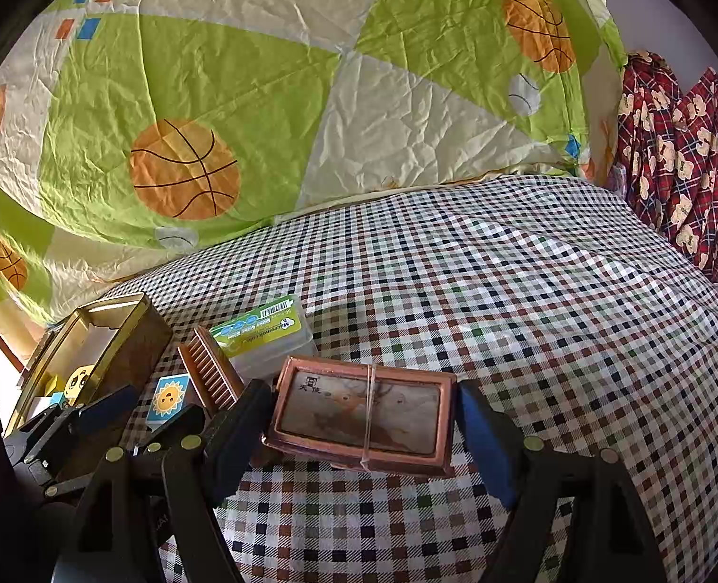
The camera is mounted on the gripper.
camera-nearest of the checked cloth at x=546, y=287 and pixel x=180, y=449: pixel x=180, y=449
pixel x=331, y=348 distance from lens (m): 0.195
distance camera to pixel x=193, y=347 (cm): 16.3
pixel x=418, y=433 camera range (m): 0.093
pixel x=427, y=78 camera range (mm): 284
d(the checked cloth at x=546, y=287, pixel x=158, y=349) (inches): 13.5
